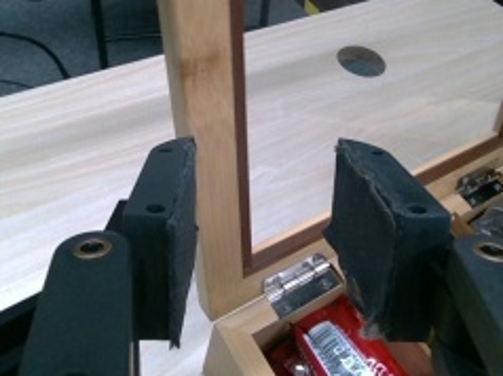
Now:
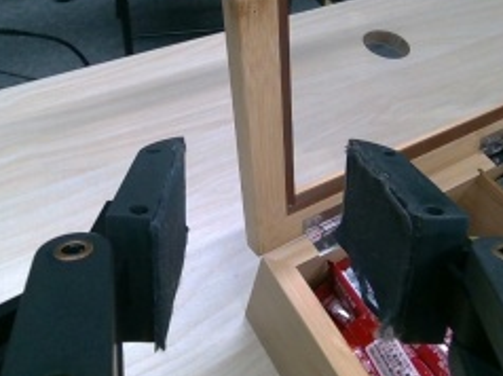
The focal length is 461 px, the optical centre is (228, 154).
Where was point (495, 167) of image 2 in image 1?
[470, 210]
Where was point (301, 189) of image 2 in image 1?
[259, 247]
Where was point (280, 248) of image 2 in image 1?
[235, 312]
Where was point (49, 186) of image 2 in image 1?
out of view
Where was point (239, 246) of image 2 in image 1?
hidden
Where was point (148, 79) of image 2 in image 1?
[108, 100]
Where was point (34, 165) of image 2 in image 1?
out of view
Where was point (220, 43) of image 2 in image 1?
hidden
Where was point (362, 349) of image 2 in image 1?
out of view
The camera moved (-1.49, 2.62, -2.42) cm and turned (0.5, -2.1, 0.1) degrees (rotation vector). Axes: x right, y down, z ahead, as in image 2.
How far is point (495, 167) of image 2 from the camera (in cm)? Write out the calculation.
Match in image 1: (470, 210)
Lens distortion: small
Corrected for the turn = (470, 210) rotated by (-0.5, 2.1, -0.1) degrees = (492, 215)
Disparity in y = 215 - 167 = 48 px
Pixels from centre = 215 - 154 = 61 px
Depth = (focal length * move down - pixels from centre * move ahead) / disparity = (461 * 2.62 - 61 * (-2.42)) / 48 = (1207.82 - (-147.62)) / 48 = 1355.44 / 48 = 28.2 cm
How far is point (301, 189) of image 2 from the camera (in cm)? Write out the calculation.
Match in image 1: (259, 247)
Lens distortion: small
Corrected for the turn = (259, 247) rotated by (-0.5, 2.1, -0.1) degrees = (276, 251)
Disparity in y = 251 - 189 = 62 px
Pixels from centre = 251 - 154 = 97 px
Depth = (focal length * move down - pixels from centre * move ahead) / disparity = (461 * 2.62 - 97 * (-2.42)) / 62 = (1207.82 - (-234.74)) / 62 = 1442.56 / 62 = 23.3 cm
